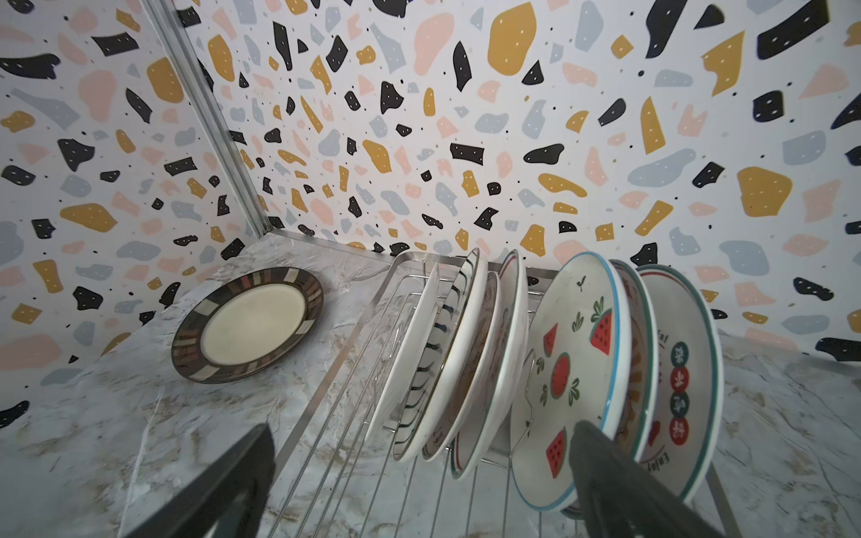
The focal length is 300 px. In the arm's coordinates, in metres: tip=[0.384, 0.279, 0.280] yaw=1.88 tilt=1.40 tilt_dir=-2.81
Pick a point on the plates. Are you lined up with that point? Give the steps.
Plates: pixel (572, 326)
Spot straight below the gripper: below the image
Error right in the image: about 0.131 m
Error up in the image: about 0.151 m
Image right, in the arm's axes = (cos(yaw), sin(yaw)) = (cos(1.88), sin(1.88)) = (-0.304, 0.953)
Image up, in the arm's axes = (-sin(yaw), cos(yaw)) = (-0.953, -0.304)
Move = error right * image right + error up * image up = 0.131 * (-0.304, 0.953) + 0.151 * (-0.953, -0.304) = (-0.184, 0.079) m
New position = tip + move = (0.384, 0.279) + (-0.184, 0.079) = (0.200, 0.358) m
Distance to move = sqrt((-0.184)^2 + 0.079^2) = 0.200 m
Lined up (within 0.02 m)? 0.200 >= 0.02, so no
